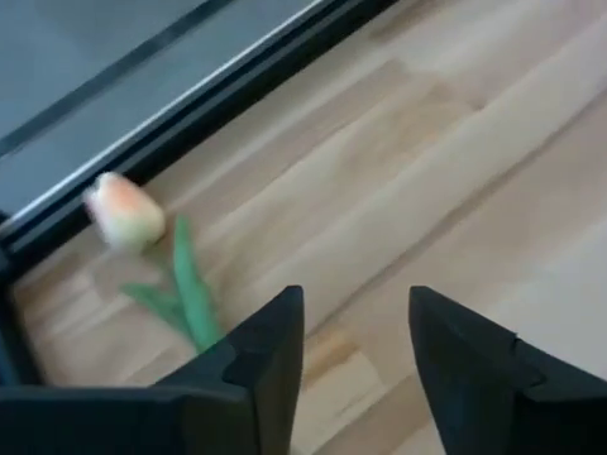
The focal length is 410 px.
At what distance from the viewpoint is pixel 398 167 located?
23.9 centimetres

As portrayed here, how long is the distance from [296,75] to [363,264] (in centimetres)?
13.6

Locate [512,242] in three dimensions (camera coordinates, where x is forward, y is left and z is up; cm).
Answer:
(21.3, -11.2, -0.8)

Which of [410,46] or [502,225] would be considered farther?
[410,46]

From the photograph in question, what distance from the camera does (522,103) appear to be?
237mm

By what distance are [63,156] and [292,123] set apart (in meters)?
1.37

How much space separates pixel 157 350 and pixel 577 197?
0.806ft

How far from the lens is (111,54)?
4.863ft

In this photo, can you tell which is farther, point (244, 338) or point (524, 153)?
point (524, 153)

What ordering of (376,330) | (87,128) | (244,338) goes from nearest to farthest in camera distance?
(244,338) < (376,330) < (87,128)

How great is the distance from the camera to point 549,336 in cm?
19.6

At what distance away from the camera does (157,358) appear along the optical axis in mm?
230

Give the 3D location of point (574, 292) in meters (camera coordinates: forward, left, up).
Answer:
(0.200, -0.137, -0.033)

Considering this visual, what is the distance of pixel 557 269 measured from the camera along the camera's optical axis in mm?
205

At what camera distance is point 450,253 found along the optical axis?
218mm

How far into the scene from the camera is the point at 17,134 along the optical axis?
145.9cm

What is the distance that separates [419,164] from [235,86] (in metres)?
0.12
